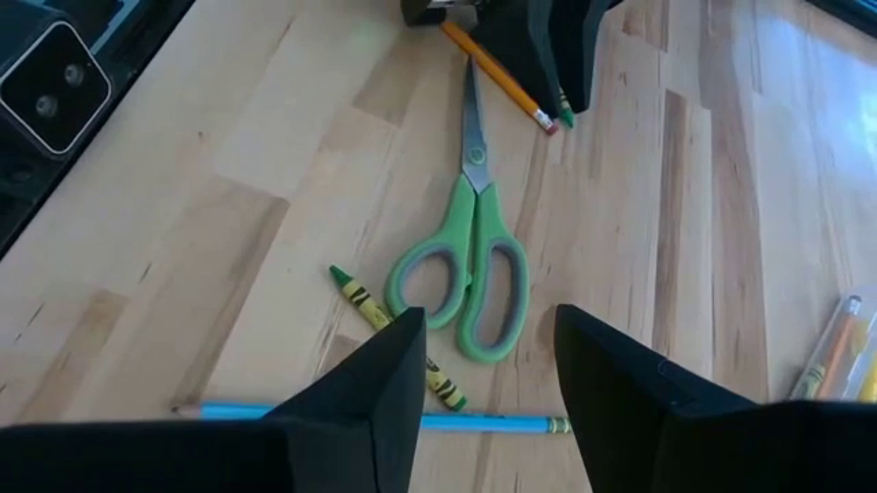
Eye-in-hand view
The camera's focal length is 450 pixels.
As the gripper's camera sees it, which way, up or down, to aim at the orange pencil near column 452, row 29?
up
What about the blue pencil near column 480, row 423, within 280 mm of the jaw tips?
yep
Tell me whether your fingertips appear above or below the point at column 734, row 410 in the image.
above
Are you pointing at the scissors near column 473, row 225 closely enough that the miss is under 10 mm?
nope
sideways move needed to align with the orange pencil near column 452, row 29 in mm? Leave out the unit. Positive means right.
-8
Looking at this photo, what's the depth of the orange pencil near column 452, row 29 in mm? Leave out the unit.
297
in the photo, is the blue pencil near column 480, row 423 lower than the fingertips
yep
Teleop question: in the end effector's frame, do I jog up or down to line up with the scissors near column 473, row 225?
down
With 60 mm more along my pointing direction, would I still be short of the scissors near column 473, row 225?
yep
